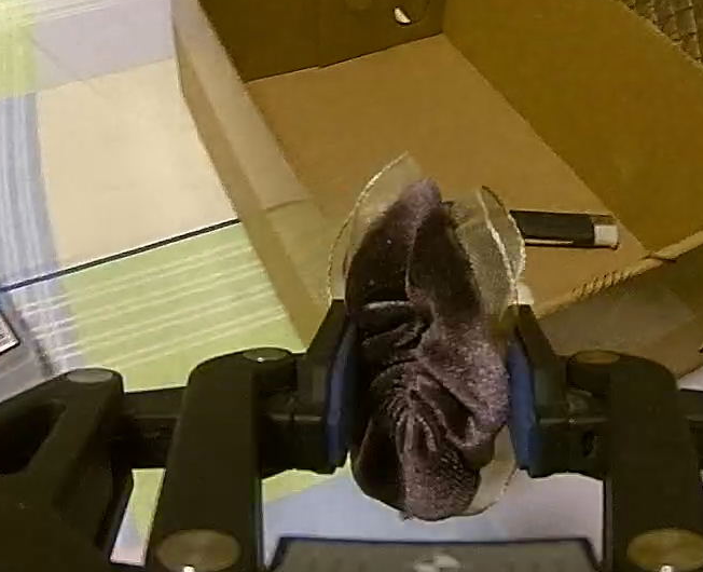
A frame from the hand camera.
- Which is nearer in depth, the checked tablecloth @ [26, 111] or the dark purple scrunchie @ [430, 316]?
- the dark purple scrunchie
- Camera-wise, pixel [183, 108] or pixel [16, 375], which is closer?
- pixel [16, 375]
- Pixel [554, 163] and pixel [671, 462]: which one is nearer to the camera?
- pixel [671, 462]
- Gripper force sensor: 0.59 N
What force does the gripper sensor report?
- 0.59 N
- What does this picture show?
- A gripper with blue pads holds a dark purple, gathered velvety piece of fabric with sheer edges near an open cardboard box that has a black item with a white end inside.
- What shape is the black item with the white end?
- It is long and narrow, like a small bar.
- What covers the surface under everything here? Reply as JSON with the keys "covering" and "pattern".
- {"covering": "cloth", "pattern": "checked in pale green, blue, cream and white"}
